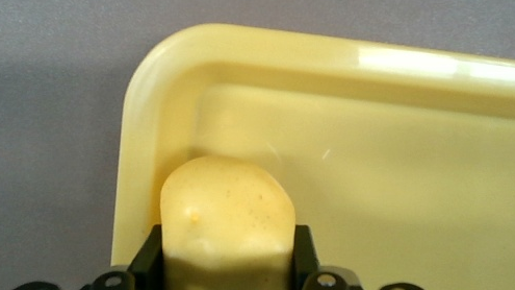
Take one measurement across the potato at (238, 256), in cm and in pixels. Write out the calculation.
Real size ≈ 4.2 cm
Endpoints: (163, 256), (292, 256)
Apparent size = 292 - 163 = 129 px
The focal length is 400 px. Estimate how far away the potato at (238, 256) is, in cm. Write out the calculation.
Distance from the camera = focal length · real size / apparent size = 400 · 4.2 / 129 = 13.0 cm
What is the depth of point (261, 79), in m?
0.18
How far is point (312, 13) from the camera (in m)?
0.18
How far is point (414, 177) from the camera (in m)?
0.18
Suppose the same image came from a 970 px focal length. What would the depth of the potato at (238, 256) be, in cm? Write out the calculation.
Distance from the camera = focal length · real size / apparent size = 970 · 4.2 / 129 = 31.6 cm
